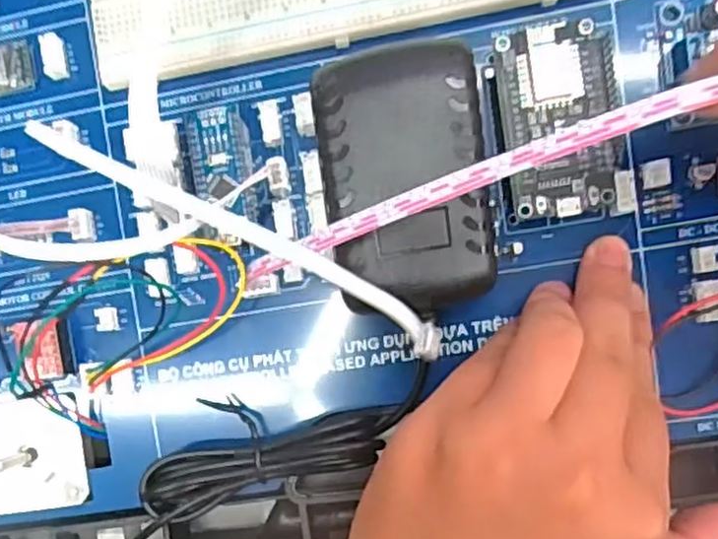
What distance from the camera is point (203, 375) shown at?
0.255 metres

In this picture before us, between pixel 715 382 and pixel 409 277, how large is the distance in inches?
4.47

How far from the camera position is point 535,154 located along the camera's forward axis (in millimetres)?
179

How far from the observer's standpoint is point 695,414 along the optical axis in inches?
9.86

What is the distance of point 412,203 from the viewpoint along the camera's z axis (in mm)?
189

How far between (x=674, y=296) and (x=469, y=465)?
4.21 inches

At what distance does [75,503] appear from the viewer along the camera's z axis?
24.9 centimetres

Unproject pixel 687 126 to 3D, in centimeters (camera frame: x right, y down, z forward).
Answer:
(10.3, -4.2, 25.4)

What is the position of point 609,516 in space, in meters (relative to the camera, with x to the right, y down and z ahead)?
(0.061, 0.062, 0.177)

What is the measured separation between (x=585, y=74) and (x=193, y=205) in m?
0.130

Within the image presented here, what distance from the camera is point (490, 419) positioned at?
19.0 centimetres

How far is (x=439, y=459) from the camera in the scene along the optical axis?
0.190 metres

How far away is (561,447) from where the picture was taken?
18.4 cm

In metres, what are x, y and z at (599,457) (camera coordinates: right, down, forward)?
(0.060, 0.049, 0.185)

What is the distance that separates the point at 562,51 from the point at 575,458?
128mm

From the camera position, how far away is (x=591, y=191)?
9.51 inches
